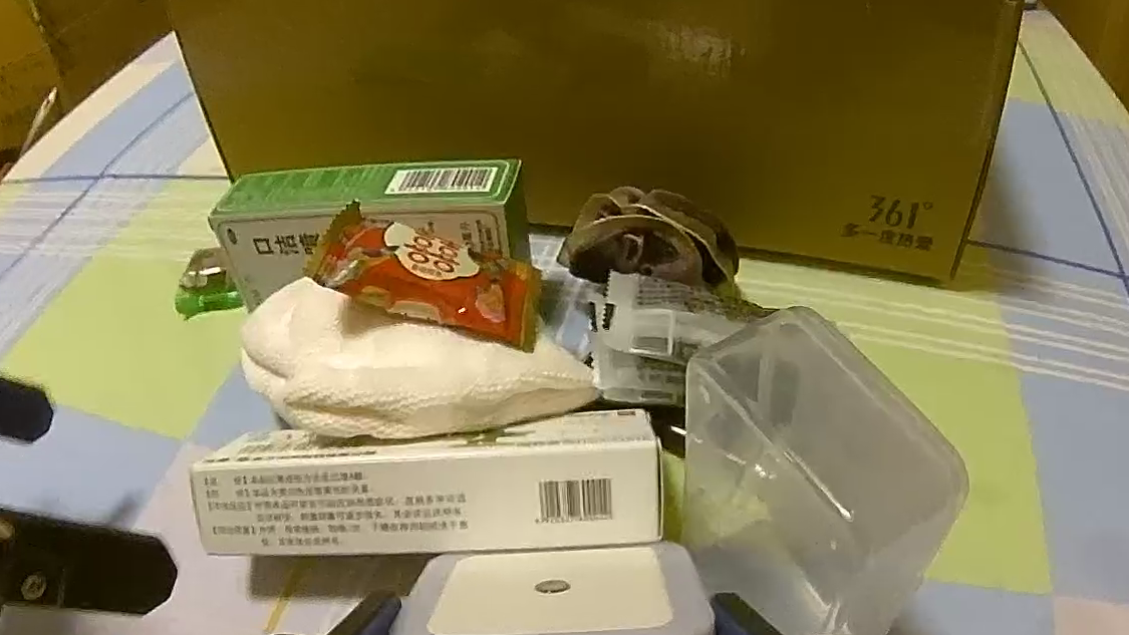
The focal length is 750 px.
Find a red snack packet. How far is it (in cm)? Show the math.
Position in the image: (401, 269)
Endpoints: (322, 240), (537, 315)
Apparent size = √((537 - 322)² + (315 - 240)²) = 228 px
Real size ≈ 6.8 cm
Distance from the camera = focal length · real size / apparent size = 750 · 6.8 / 228 = 22.4 cm
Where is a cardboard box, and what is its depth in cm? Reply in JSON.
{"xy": [781, 43], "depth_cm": 21.8}
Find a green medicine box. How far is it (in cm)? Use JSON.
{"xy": [267, 224], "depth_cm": 25.2}
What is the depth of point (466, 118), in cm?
27.5
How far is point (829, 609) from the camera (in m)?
0.131
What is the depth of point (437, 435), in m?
0.199
